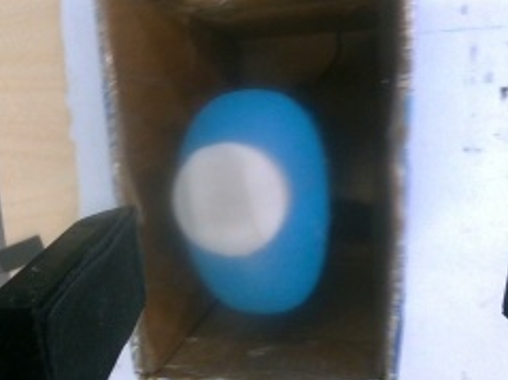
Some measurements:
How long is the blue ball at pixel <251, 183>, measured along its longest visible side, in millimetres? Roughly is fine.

74 mm

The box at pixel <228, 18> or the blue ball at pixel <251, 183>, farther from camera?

the box

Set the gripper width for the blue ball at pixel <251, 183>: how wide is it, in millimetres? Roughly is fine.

50 mm

